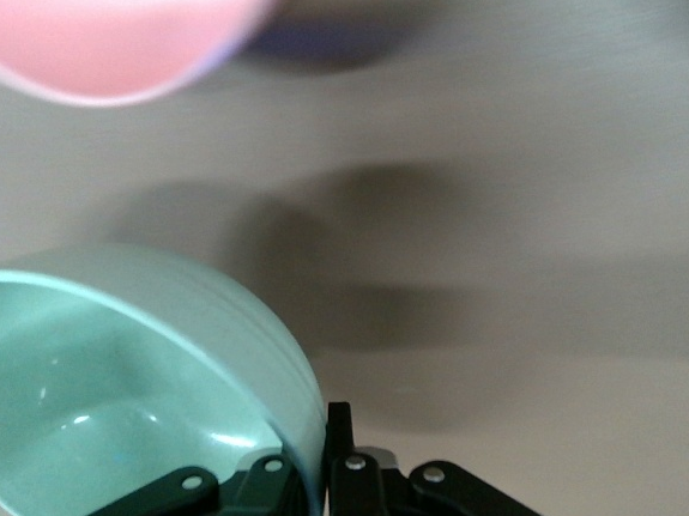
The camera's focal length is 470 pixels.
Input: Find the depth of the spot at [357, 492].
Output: 0.103 m
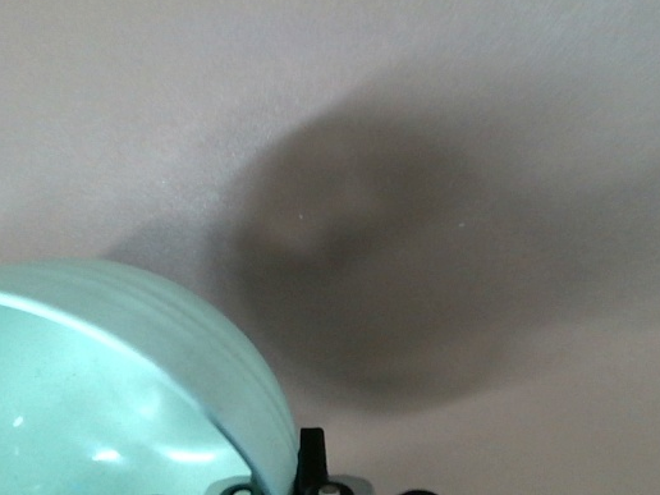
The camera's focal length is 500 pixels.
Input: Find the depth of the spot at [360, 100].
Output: 0.186 m
